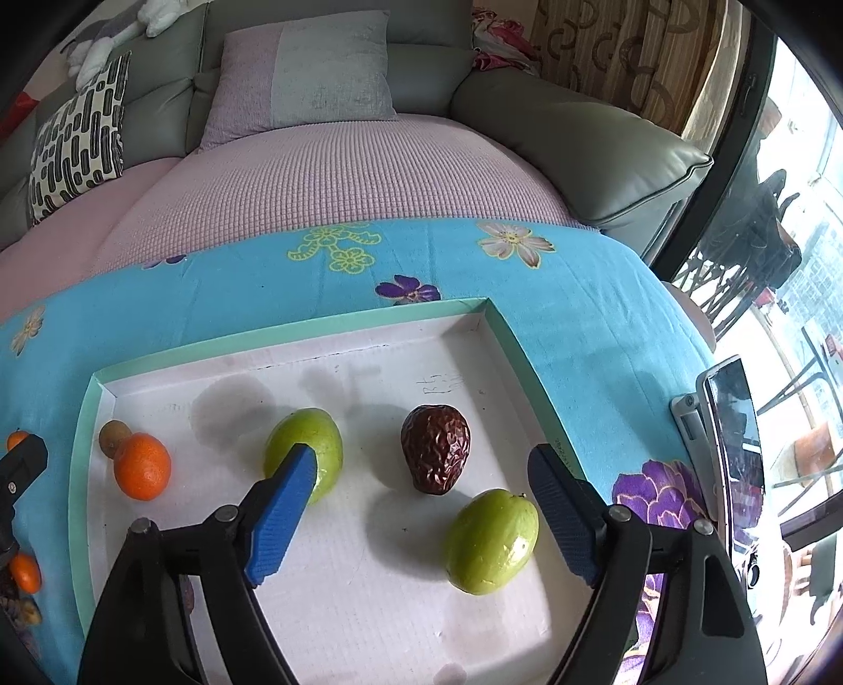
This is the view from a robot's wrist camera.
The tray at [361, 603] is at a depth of 121 millimetres.
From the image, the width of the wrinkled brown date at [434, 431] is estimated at 32 millimetres.
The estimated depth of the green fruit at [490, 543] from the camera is 113 millimetres.
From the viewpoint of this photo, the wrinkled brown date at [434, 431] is 146 millimetres away.
